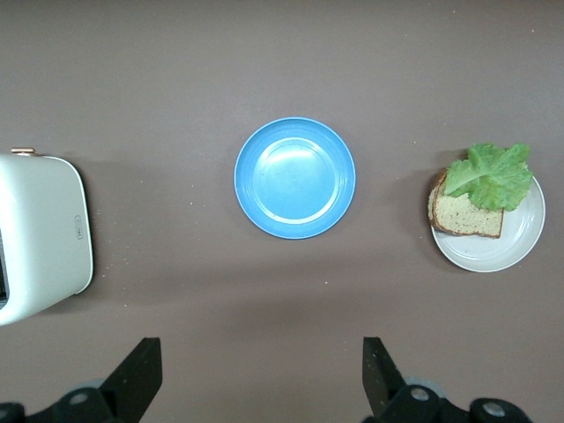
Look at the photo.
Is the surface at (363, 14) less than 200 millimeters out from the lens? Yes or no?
no
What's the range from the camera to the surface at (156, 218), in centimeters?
Close to 58.3 centimeters.
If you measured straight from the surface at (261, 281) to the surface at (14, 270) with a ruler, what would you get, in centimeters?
Roughly 34.8 centimeters.
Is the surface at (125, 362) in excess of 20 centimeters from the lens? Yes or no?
no
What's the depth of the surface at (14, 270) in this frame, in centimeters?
42.2 centimeters.
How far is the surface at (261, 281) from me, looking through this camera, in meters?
It's roughly 0.598 meters from the lens.
